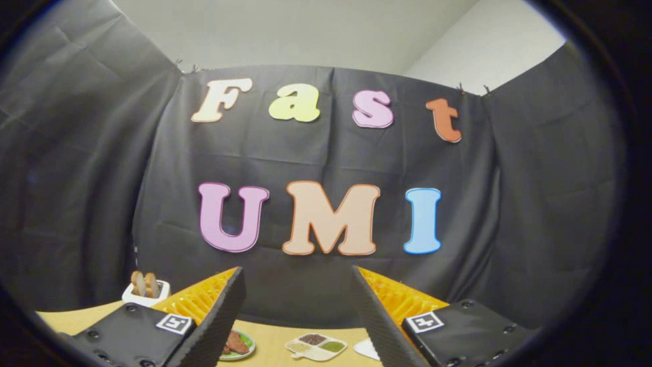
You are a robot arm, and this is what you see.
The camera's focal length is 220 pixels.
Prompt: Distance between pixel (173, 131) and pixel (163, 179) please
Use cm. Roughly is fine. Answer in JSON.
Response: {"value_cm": 30}

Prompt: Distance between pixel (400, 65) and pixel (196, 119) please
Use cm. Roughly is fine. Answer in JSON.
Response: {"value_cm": 250}

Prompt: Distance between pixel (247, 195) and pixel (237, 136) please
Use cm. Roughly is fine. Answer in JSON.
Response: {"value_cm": 31}

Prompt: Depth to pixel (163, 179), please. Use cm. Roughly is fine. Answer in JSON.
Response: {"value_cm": 78}

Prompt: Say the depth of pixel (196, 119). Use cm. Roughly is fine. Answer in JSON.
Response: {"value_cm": 90}

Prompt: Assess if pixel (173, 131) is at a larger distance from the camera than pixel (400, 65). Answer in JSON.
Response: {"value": false}

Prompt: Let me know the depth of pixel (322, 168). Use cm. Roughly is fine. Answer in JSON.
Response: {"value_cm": 84}

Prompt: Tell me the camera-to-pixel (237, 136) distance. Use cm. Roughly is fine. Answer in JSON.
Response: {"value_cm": 87}

